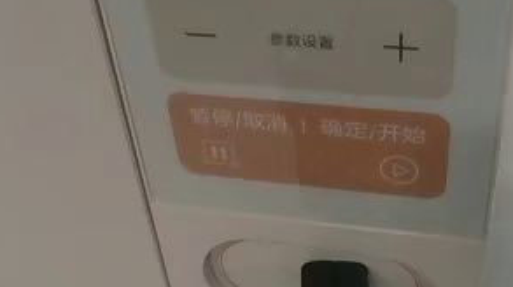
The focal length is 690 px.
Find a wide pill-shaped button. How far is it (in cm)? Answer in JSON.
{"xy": [249, 275], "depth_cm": 17.2}
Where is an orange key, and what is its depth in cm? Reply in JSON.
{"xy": [309, 146], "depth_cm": 14.3}
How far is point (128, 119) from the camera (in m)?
0.150
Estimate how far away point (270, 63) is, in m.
0.133
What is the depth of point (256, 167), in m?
0.149
